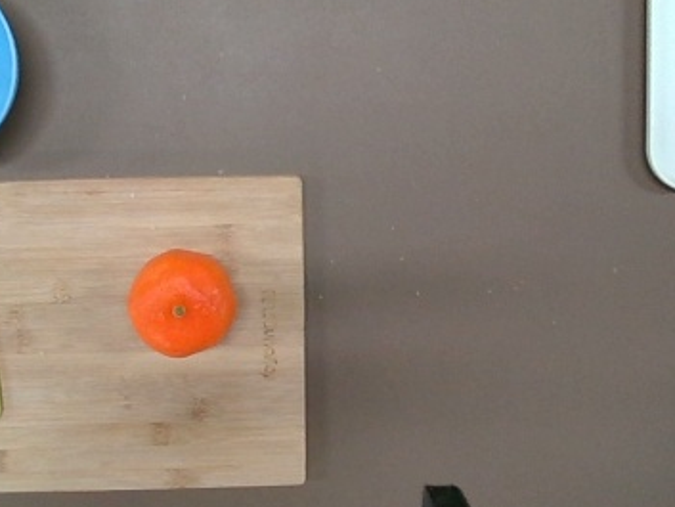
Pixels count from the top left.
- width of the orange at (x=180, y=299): 7.1 cm
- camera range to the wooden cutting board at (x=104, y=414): 56.0 cm
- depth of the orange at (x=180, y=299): 49.4 cm
